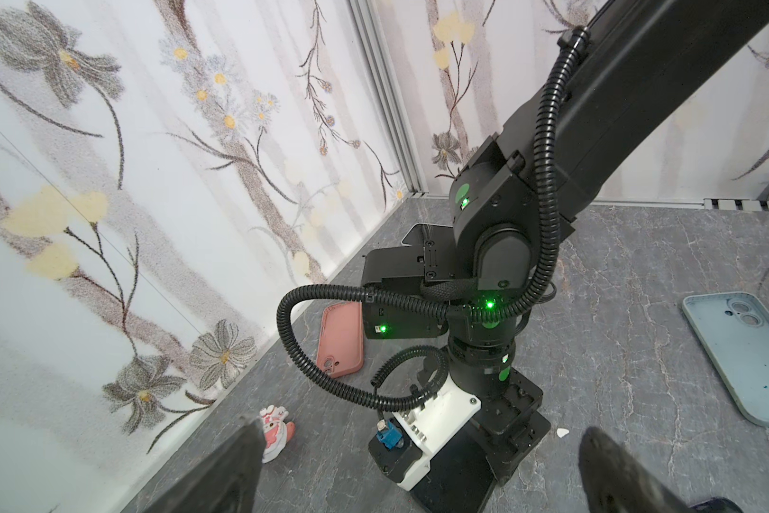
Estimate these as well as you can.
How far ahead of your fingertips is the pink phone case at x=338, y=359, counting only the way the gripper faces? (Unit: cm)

~31.5 cm

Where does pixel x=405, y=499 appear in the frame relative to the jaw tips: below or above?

Below

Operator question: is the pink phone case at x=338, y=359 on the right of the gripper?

No

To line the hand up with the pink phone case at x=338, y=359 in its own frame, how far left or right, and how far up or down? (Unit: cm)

12.3 cm left, then 27.3 cm down

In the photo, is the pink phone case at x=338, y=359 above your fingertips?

Yes

